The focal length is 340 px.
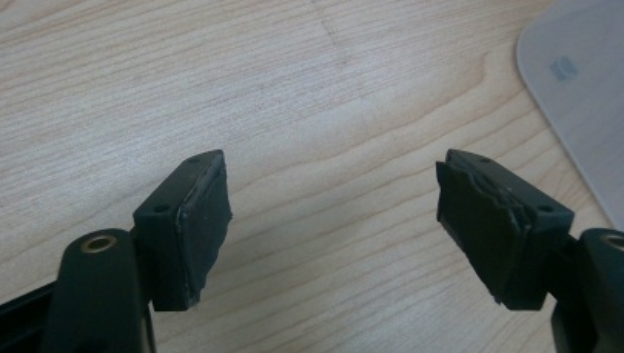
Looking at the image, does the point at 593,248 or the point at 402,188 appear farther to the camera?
the point at 402,188

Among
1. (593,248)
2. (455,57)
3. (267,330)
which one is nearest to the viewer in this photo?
(593,248)

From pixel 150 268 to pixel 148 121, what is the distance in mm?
76

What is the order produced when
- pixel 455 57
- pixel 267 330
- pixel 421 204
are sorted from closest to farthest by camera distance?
pixel 267 330 → pixel 421 204 → pixel 455 57

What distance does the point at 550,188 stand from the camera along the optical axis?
5.98 inches

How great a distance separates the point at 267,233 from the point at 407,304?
0.199 ft

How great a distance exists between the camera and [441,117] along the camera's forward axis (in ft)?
0.497

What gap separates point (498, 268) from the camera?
7.5cm

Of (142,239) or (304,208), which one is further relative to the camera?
(304,208)

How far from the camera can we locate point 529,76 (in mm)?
164

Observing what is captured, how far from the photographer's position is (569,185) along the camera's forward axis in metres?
0.154

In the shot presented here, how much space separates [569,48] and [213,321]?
21.3cm

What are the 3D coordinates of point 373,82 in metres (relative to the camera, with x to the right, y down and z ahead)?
(0.028, -0.042, 0.150)

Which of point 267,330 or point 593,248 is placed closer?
point 593,248

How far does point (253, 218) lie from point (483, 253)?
7.9 cm

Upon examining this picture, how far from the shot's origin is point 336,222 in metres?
0.132

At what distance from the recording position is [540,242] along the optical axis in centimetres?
6.7

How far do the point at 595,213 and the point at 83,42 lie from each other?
0.764ft

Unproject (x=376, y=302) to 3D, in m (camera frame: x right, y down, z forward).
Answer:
(0.025, 0.048, 0.127)

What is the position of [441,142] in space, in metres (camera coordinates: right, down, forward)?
(0.057, -0.015, 0.148)

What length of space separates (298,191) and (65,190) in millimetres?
84

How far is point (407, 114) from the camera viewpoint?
14.9 cm

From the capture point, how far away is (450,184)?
9.3 cm
